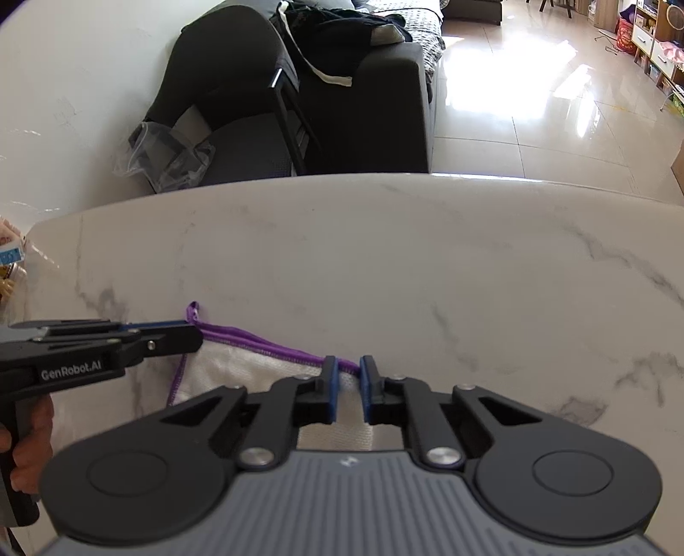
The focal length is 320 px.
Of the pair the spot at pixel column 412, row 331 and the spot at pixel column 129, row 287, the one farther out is the spot at pixel column 129, row 287.
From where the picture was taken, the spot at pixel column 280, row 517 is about 4 cm away.
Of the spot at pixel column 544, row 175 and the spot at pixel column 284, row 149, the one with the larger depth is the spot at pixel column 544, row 175.
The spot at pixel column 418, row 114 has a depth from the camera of 85 cm.
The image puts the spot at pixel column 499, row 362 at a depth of 16 cm.
